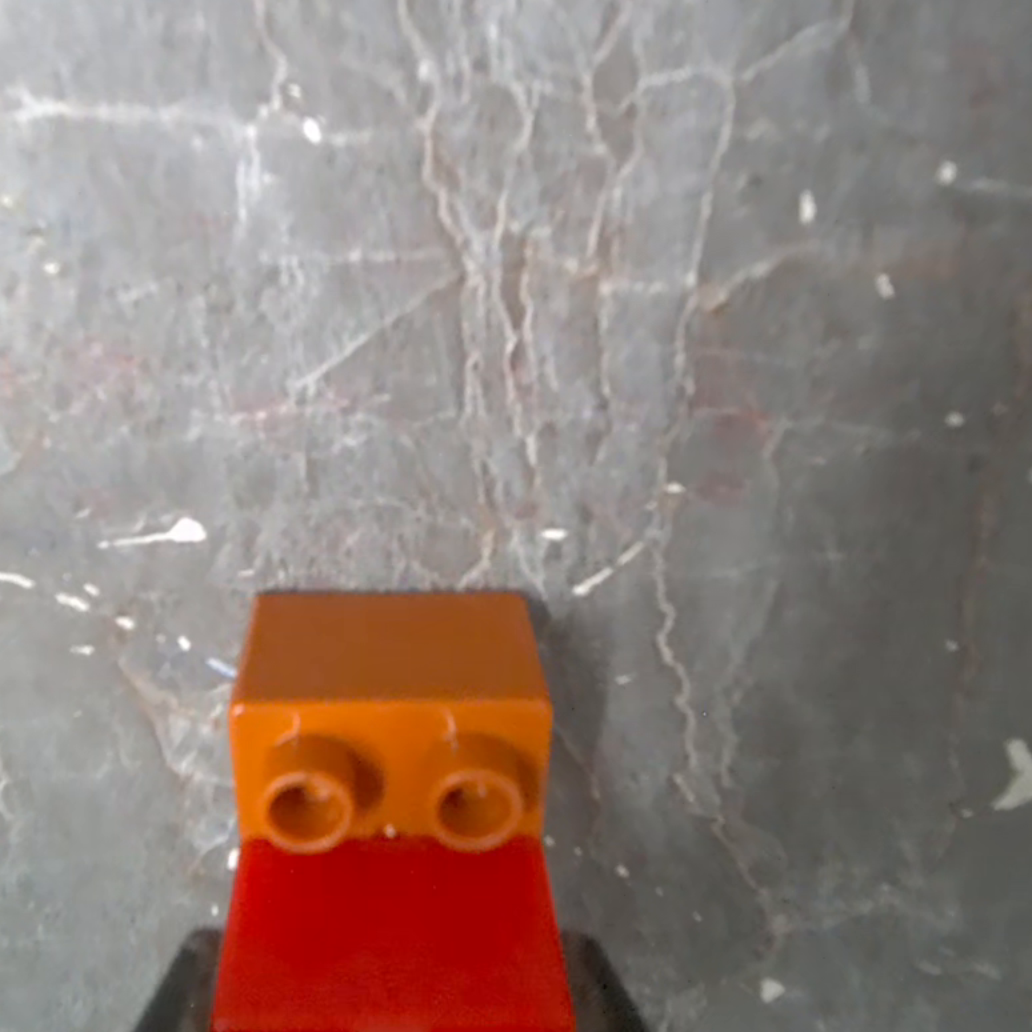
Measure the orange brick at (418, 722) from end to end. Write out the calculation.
Physical size: about 3.2 cm
Endpoints: (231, 722), (551, 722)
Size in pixels = 551 - 231 = 320 px
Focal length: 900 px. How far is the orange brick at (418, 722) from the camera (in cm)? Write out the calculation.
Distance from the camera = focal length * physical size / size in pixels = 900 * 3.2 / 320 = 9.0 cm
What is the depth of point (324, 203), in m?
0.086
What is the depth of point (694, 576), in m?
0.103
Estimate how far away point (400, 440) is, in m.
0.096
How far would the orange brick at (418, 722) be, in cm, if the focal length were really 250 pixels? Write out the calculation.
Distance from the camera = focal length * physical size / size in pixels = 250 * 3.2 / 320 = 2.5 cm
